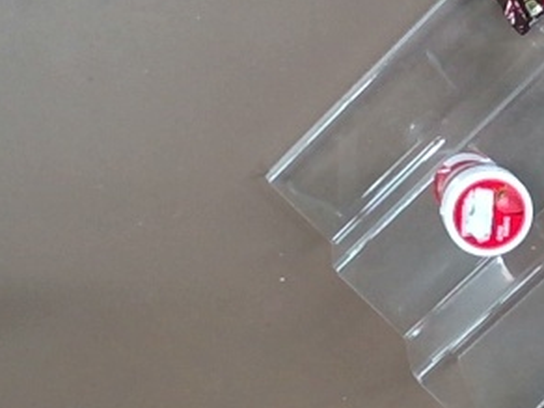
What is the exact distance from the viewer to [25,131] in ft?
2.075

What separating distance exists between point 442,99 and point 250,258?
20.8 centimetres

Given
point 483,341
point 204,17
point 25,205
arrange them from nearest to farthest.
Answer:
1. point 483,341
2. point 204,17
3. point 25,205

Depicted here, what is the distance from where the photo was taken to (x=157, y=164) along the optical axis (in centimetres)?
62.5

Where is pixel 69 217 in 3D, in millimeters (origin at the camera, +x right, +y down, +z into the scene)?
(-168, 10, 644)

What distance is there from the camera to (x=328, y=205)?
61.3 centimetres

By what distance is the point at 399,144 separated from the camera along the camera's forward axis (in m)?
0.597

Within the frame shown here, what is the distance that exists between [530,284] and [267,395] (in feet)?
0.851

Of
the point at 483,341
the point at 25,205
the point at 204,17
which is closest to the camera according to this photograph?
the point at 483,341

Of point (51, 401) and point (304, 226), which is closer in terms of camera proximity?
point (304, 226)

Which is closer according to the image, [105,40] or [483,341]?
[483,341]

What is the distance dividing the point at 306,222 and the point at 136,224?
0.467 feet

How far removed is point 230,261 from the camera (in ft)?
2.086

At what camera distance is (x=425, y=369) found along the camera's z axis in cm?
54.1

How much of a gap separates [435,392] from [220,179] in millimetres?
240

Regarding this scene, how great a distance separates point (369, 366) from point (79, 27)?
0.373 meters

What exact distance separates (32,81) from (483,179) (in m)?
0.391

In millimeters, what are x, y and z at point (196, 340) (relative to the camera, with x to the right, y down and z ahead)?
(-64, 117, 655)

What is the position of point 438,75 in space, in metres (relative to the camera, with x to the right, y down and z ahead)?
(0.134, -0.103, 0.581)

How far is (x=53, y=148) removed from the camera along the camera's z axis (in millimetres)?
633

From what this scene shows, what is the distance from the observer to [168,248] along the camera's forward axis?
640mm

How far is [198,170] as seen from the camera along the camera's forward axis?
24.48 inches

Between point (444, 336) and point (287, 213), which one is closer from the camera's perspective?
point (444, 336)
